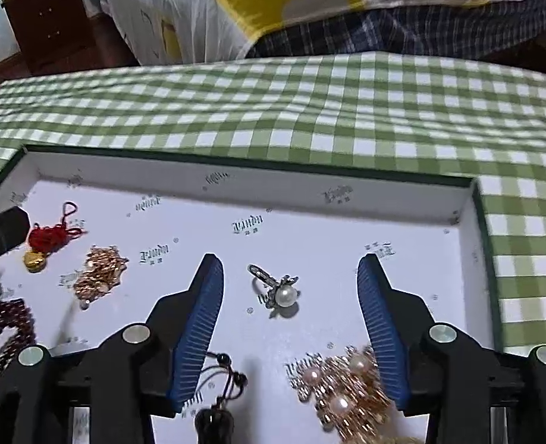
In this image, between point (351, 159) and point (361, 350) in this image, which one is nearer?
point (361, 350)

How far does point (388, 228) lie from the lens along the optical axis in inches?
8.12

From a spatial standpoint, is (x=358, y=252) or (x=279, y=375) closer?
(x=279, y=375)

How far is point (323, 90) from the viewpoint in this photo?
1.088 feet

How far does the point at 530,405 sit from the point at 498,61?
100.3 centimetres

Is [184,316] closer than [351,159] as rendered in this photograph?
Yes

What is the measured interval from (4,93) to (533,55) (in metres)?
1.789

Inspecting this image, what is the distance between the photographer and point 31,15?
1452mm

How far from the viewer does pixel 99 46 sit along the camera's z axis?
1732 mm

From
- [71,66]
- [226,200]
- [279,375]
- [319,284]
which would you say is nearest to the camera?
[279,375]

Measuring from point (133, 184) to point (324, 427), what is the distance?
0.639 ft

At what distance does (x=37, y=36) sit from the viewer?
155.4cm

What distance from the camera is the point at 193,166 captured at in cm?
21.9

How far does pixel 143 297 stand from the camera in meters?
0.197

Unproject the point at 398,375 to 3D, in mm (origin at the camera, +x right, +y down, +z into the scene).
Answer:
(26, 33, 69)

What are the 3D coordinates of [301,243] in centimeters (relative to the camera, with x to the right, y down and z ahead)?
(1.6, 1.2, 20.8)

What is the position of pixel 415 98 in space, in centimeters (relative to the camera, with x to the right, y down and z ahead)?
(13.7, -11.6, 31.8)

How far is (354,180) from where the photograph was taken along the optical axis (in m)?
0.198

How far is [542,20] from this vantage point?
736 mm

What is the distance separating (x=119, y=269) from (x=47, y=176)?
0.435 feet

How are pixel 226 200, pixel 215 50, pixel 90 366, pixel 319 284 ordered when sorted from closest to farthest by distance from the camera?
pixel 90 366 < pixel 319 284 < pixel 226 200 < pixel 215 50

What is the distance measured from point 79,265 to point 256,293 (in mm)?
118

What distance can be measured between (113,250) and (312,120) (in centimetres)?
16.8
